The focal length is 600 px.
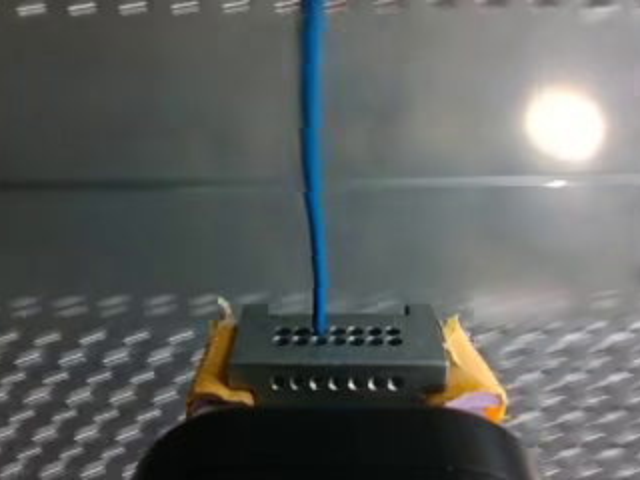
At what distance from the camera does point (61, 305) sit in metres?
0.269

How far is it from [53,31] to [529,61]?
0.188 meters

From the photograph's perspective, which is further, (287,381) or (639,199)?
(639,199)

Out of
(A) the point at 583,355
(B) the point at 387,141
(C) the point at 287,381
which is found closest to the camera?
(C) the point at 287,381

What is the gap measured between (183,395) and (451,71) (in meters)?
0.185

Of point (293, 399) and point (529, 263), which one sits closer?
point (293, 399)

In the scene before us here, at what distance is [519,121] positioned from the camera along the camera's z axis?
0.813 ft

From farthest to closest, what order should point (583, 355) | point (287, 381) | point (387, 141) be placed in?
point (583, 355), point (387, 141), point (287, 381)

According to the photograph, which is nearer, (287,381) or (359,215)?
(287,381)

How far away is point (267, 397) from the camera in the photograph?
4.47 inches

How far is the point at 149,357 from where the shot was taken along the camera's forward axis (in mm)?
275

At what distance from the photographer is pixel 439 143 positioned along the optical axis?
25.0 centimetres

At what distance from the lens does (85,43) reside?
241 millimetres

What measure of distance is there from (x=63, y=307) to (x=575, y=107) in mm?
235

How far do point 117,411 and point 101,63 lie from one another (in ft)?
0.510

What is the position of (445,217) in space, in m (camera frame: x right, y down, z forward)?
(0.054, -0.010, 0.258)

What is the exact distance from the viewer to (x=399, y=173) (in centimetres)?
25.3

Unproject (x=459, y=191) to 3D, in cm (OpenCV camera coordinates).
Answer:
(5.9, -2.1, 25.5)

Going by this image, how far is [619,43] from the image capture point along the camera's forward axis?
0.241 meters

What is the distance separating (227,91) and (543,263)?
0.502ft

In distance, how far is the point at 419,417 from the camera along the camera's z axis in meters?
0.081

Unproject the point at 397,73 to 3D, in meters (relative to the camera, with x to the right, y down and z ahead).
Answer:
(0.031, -0.067, 0.243)

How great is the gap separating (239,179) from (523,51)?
0.411 ft
